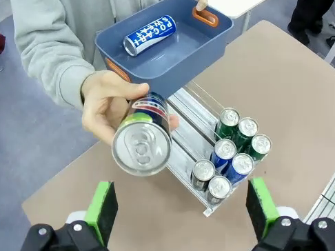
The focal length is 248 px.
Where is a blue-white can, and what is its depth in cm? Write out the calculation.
Location: (150, 34)
Edge pixels: (144, 26), (155, 43)
Size in the image = √((155 - 144)² + (43 - 26)²) = 20 px
True size ≈ 4.9 cm
Distance = focal length × true size / size in the image = 248 × 4.9 / 20 = 60.8 cm
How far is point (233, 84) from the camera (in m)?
0.84
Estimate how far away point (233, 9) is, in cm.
106.4
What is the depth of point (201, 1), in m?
0.59
